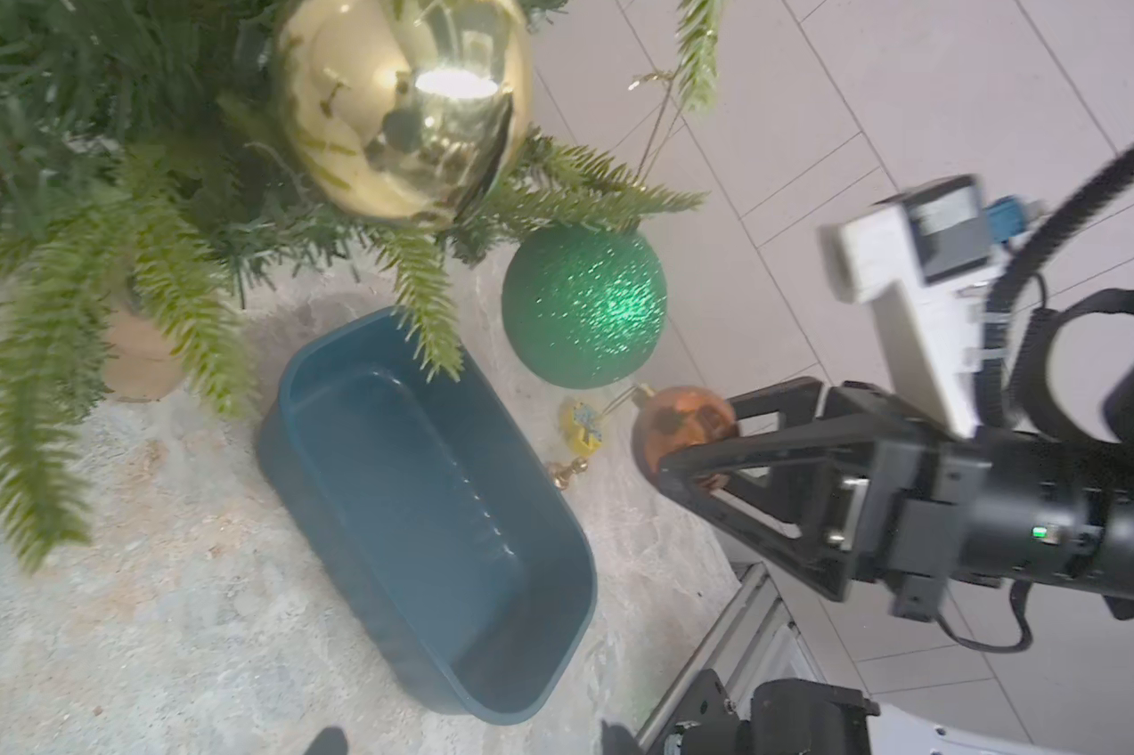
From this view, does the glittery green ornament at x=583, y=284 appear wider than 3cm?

yep

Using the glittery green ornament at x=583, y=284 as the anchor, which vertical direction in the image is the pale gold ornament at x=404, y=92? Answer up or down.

up

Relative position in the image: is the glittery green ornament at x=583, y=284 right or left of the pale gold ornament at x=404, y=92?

right

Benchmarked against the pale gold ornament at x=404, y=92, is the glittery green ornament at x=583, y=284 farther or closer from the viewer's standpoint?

farther

